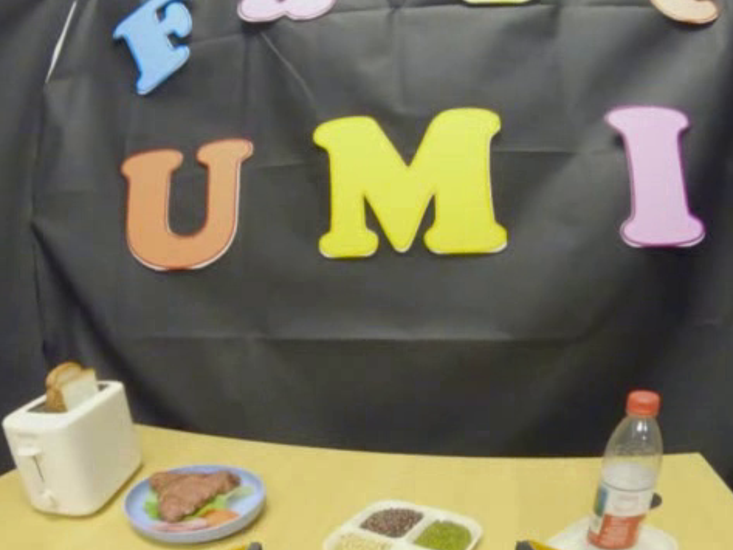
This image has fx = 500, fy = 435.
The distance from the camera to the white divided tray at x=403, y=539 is 488 millimetres.
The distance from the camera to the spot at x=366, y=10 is 939 millimetres.
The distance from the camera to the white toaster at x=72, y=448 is 520 millimetres.
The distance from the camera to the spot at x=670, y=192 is 790 millimetres.
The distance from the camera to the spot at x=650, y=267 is 810 millimetres.
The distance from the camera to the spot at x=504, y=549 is 466 millimetres.
